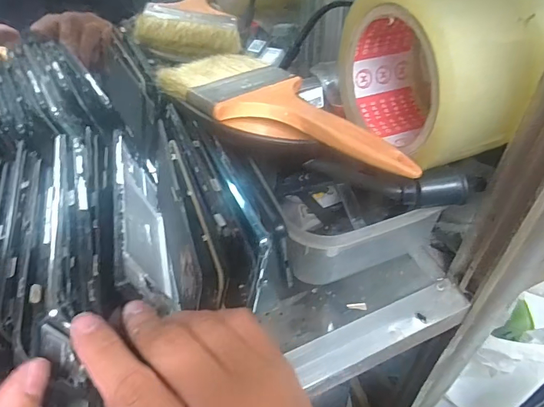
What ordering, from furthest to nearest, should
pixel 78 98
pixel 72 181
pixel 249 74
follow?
pixel 78 98, pixel 249 74, pixel 72 181

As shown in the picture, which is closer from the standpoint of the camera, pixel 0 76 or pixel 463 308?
pixel 463 308

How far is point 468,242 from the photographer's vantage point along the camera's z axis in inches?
10.74

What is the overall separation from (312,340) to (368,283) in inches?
2.39

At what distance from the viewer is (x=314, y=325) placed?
28.4 cm

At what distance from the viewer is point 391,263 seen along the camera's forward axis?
0.32m

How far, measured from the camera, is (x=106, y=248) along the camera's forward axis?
0.24 metres

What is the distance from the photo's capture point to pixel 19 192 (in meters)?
0.28

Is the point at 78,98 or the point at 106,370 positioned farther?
the point at 78,98

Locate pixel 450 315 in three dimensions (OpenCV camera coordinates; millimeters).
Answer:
(123, 77, 285)

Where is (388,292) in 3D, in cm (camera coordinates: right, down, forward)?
(8.4, 6.4, 29.7)

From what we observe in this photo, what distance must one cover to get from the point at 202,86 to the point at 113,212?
0.335ft

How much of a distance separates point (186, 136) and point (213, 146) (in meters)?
0.03

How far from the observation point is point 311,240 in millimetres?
256

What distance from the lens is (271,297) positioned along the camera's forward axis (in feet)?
0.98

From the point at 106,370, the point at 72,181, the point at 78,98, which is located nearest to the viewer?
the point at 106,370

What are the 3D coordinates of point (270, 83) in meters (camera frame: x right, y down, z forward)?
(-0.001, -0.087, 0.299)

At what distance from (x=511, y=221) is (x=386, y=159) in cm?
7.7

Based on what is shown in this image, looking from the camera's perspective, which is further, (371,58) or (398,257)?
(398,257)

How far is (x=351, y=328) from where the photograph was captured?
28.1cm

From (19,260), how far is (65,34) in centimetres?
32.8

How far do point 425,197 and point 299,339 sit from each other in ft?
0.41

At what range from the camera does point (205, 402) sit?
0.19 meters
